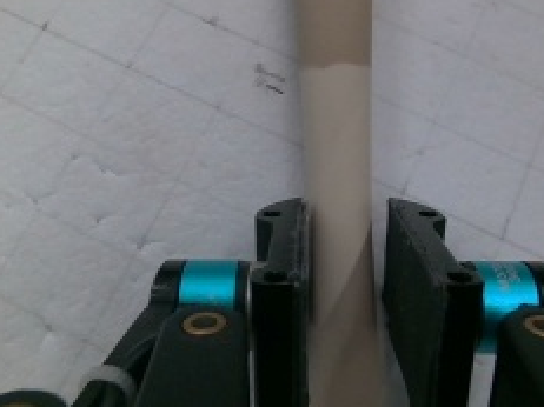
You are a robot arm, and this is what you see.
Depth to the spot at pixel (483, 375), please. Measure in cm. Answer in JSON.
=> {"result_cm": 9.2}
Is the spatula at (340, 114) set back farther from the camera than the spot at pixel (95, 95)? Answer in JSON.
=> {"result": false}
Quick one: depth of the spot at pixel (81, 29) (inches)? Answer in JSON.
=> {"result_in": 4.9}
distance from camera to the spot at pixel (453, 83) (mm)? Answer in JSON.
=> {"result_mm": 121}
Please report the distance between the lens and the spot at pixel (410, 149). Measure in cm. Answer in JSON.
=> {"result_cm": 11.6}
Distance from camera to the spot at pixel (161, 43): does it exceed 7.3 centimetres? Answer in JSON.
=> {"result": true}
